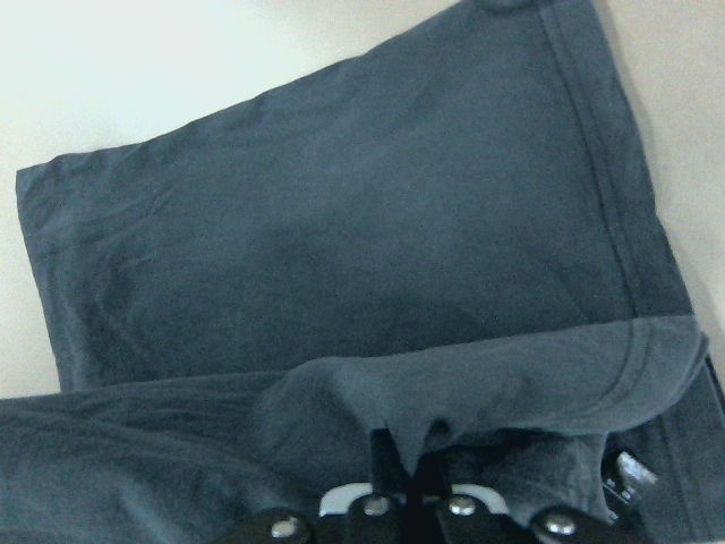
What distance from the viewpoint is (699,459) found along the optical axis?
0.209 meters

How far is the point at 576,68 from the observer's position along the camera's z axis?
0.796 feet

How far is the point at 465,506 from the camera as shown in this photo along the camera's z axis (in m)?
0.113

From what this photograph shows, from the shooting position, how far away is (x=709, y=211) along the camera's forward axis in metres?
0.220

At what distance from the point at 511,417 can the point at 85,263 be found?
0.929 feet

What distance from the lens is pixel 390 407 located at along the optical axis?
0.520ft

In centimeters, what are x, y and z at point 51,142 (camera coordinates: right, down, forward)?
(-20.7, -8.5, 34.7)

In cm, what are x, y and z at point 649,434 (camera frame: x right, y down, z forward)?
(11.7, 6.7, 21.4)

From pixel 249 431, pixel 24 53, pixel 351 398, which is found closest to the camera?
pixel 351 398

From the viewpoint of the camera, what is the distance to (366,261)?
10.61 inches

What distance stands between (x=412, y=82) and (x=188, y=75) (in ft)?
0.450

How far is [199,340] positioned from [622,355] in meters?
0.218

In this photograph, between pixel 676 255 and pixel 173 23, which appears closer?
pixel 676 255

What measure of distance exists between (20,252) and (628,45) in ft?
1.225

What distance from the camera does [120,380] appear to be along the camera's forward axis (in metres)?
0.305

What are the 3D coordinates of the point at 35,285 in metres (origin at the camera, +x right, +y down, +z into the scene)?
(-0.209, 0.009, 0.333)

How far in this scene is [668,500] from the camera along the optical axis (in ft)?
0.686

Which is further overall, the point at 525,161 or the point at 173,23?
the point at 173,23

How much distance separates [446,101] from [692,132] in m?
0.112

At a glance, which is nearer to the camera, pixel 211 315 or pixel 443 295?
pixel 443 295

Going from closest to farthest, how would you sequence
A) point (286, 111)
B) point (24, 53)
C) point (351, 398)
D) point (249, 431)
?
point (351, 398)
point (249, 431)
point (286, 111)
point (24, 53)

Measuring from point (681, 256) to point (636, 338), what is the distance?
6.9 centimetres

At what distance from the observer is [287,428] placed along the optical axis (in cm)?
21.1
